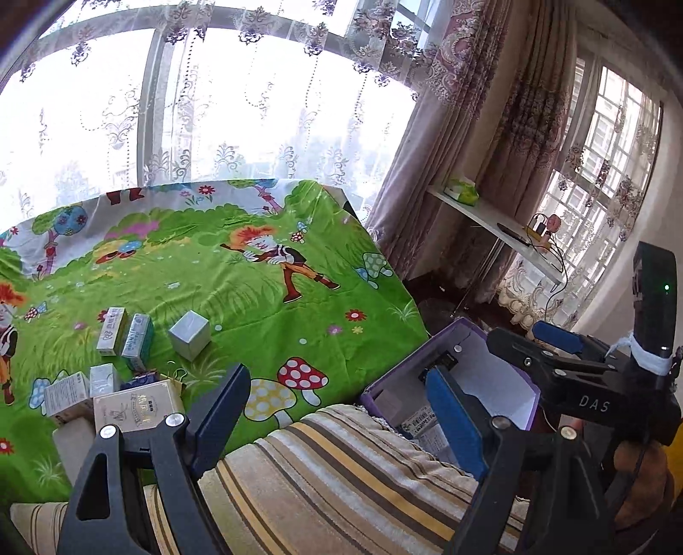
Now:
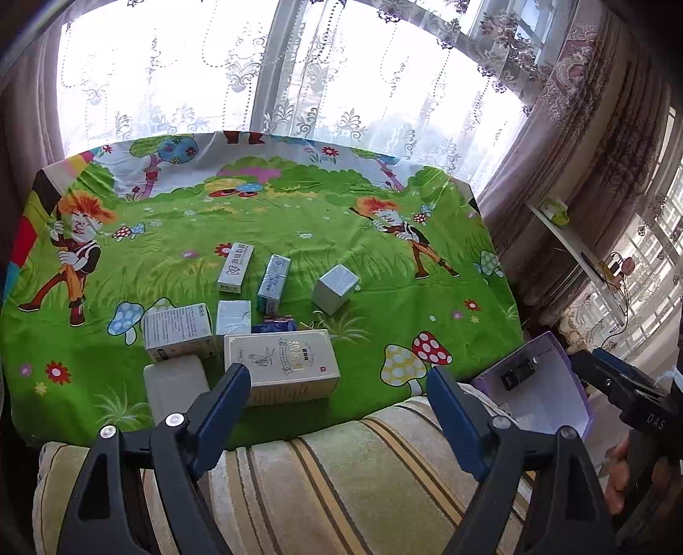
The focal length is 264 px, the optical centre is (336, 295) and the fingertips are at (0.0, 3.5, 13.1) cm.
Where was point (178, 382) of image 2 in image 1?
[74, 441]
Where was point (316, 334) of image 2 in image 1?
[160, 385]
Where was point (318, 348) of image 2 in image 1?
[161, 399]
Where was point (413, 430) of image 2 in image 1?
[249, 471]
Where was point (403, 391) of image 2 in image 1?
[268, 425]
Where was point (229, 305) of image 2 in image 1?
[97, 369]
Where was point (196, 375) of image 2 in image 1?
[85, 433]
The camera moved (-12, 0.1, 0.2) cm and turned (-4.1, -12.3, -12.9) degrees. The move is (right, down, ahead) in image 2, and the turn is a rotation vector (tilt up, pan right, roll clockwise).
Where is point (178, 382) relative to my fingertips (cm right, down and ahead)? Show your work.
In image 1: (74, 441)
Lens distortion: too large to triangulate
Depth ~ 19.5 cm
Right of the camera ~ -14.1 cm
Down from the camera ~ 7.7 cm
From the fingertips = (right, down, depth) - fingertips = (-14.1, 7.7, 19.5) - (0.0, 3.5, 13.1) = (-14.1, 4.2, 6.4) cm
Between the fingers? no
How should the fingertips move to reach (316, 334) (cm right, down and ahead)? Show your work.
In image 1: (160, 385)
Lens distortion: too large to triangulate
Depth ~ 23.9 cm
Right of the camera = (x - centre x) * depth / focal length = (316 - 336) * 23.9 / 264 = -1.8 cm
Down from the camera = (y - centre y) * depth / focal length = (334 - 295) * 23.9 / 264 = 3.5 cm
From the fingertips = (right, down, depth) - fingertips = (-1.8, 3.5, 23.9) - (0.0, 3.5, 13.1) = (-1.8, 0.0, 10.8) cm
Between the fingers? no
